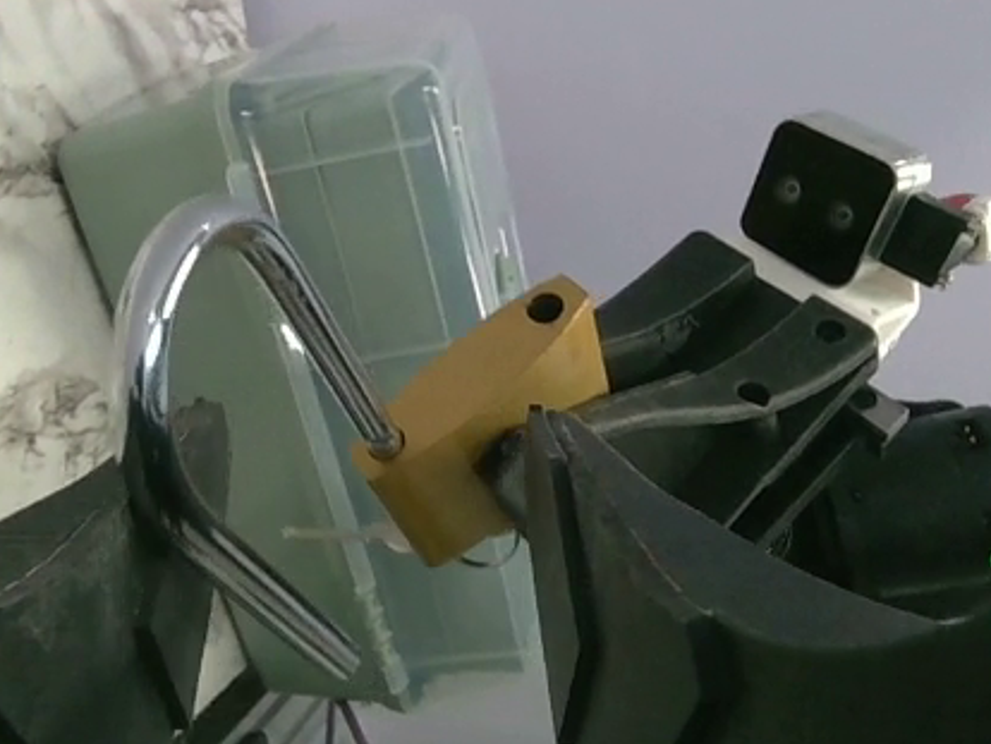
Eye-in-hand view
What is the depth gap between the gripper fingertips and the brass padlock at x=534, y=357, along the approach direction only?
The brass padlock at x=534, y=357 lies ahead of the gripper tips, along the gripper axis, by 0.028 m.

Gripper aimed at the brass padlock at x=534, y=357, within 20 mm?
no

